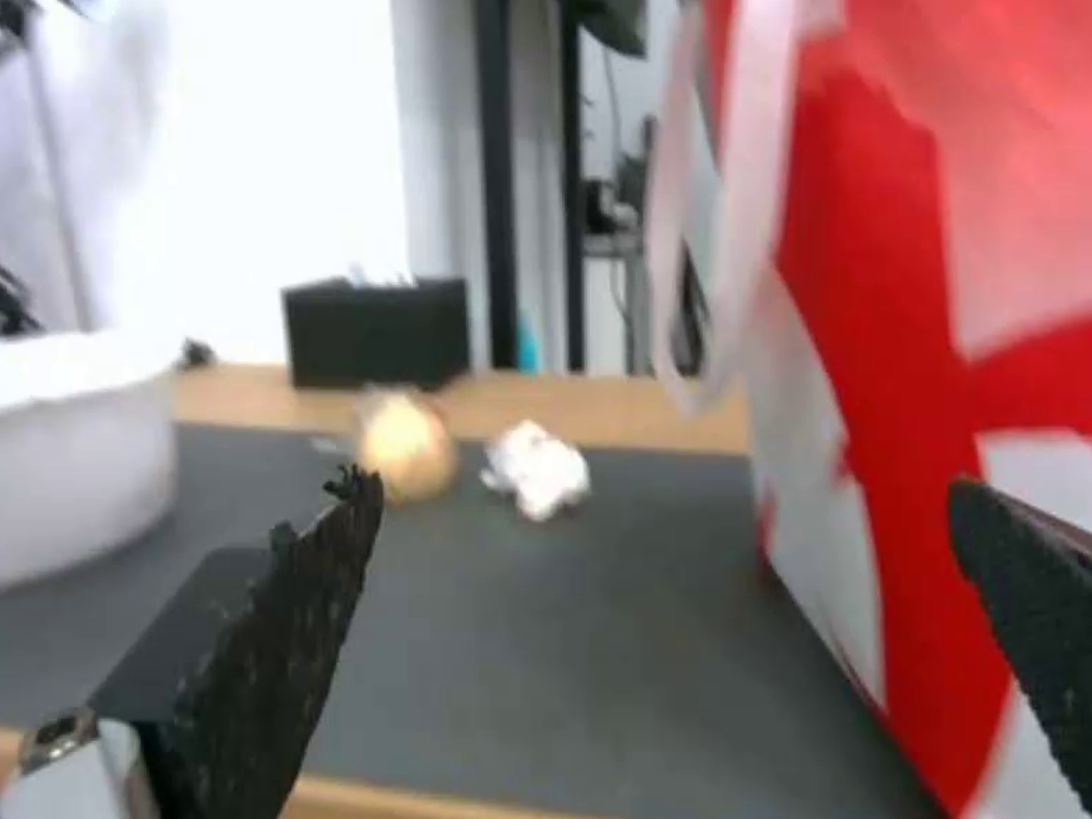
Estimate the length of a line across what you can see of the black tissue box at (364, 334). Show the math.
Actual span ≈ 22.2 cm
Edge pixels: (287, 334), (467, 334)
Span in the image = 467 - 287 = 180 px
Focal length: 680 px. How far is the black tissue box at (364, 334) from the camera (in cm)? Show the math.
Depth = focal length × actual span / span in the image = 680 × 22.2 / 180 = 83.9 cm
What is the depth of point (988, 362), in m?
0.207
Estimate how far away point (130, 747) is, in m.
0.070
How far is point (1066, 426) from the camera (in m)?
0.194
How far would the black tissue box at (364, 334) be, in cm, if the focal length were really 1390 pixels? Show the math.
Depth = focal length × actual span / span in the image = 1390 × 22.2 / 180 = 171.4 cm
